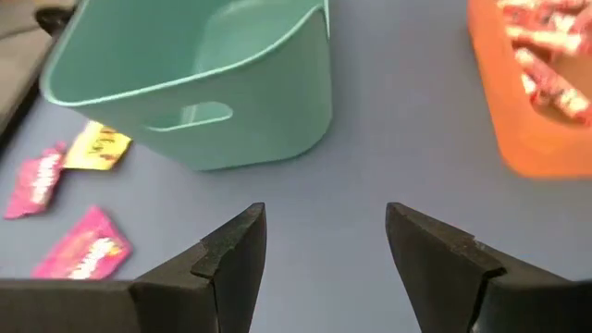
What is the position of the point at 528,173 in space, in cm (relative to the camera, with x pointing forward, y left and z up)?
(18.6, -14.5, -0.2)

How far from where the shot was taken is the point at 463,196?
20.0cm

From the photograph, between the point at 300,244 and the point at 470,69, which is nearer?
the point at 300,244

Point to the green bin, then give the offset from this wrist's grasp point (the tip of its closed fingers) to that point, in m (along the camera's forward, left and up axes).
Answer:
(204,83), offset (0.046, 0.059, 0.064)

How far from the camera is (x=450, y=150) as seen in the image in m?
0.22

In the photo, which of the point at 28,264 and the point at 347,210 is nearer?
the point at 347,210

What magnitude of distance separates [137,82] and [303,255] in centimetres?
20.5

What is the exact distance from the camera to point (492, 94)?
208 millimetres

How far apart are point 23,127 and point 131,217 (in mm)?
277

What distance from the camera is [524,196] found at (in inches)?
7.44

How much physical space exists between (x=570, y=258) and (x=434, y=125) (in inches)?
4.58

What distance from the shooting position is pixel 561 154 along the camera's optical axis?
0.16m

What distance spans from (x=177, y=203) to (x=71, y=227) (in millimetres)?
120

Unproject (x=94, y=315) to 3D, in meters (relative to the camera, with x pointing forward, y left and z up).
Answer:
(0.036, 0.025, -0.018)

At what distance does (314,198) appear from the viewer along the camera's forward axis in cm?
23.1

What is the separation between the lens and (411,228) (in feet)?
0.28

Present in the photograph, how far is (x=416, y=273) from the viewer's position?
0.08 metres

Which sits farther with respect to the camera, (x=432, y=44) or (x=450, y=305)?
(x=432, y=44)
